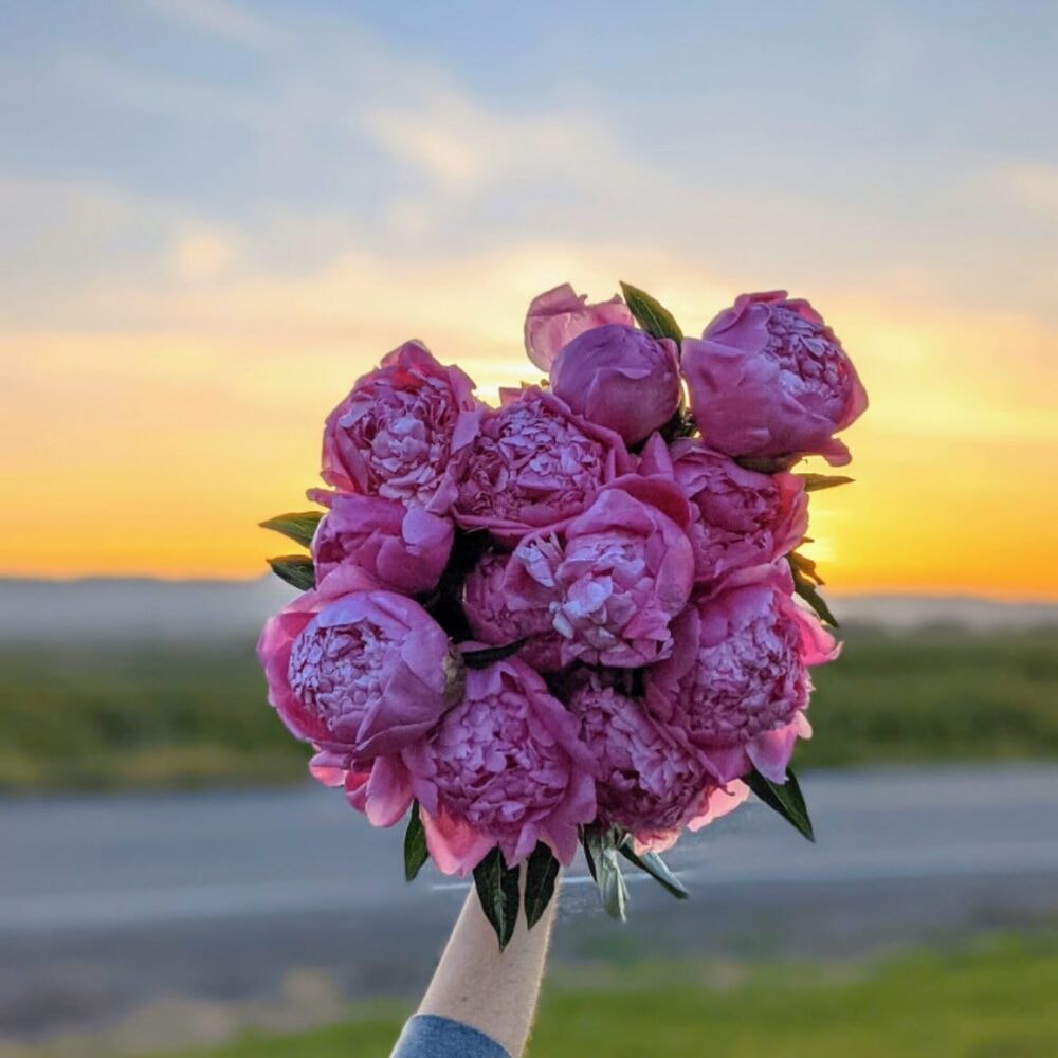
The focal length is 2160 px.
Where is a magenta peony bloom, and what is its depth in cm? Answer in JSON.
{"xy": [742, 673], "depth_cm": 108.2}
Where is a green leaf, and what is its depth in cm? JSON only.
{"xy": [498, 894], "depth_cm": 114.0}
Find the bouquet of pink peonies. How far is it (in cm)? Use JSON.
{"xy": [565, 591], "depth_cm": 106.2}
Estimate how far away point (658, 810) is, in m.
1.108
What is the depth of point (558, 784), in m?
1.075
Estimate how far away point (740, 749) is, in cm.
111.5
